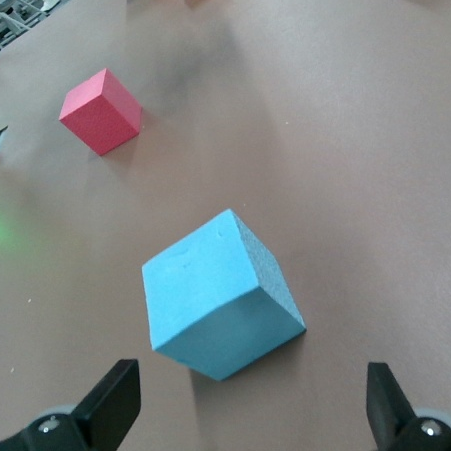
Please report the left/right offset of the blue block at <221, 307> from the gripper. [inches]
0.7 in left
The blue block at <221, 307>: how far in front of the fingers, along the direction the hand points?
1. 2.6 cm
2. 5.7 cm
1
